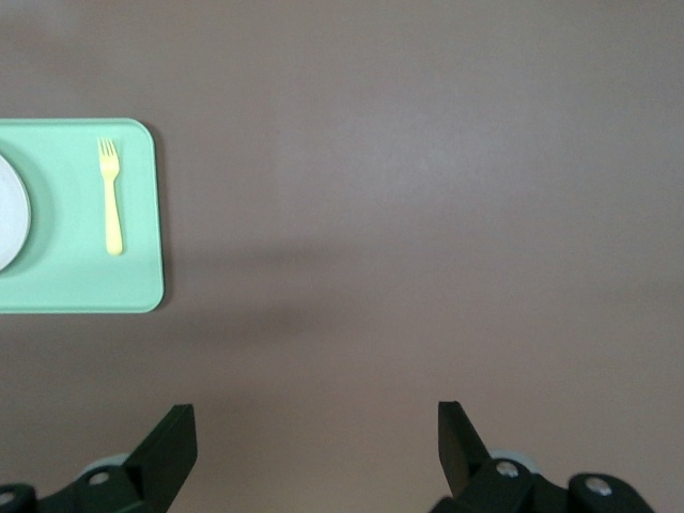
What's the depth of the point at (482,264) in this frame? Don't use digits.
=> fifty-eight centimetres
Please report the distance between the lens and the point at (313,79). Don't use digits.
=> fifty-four centimetres
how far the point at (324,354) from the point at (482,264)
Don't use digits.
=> twenty-six centimetres
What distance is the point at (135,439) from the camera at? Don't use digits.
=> sixty-three centimetres
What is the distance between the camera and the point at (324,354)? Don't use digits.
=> sixty centimetres
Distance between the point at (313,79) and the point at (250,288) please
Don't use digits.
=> thirty centimetres
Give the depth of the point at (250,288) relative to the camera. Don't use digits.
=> fifty-nine centimetres
